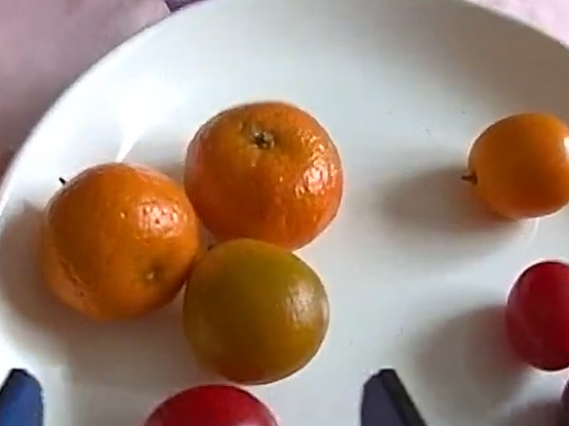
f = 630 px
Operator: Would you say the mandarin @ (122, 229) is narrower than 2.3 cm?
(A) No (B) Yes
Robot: (A) No
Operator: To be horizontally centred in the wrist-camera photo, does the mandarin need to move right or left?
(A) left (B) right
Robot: (B) right
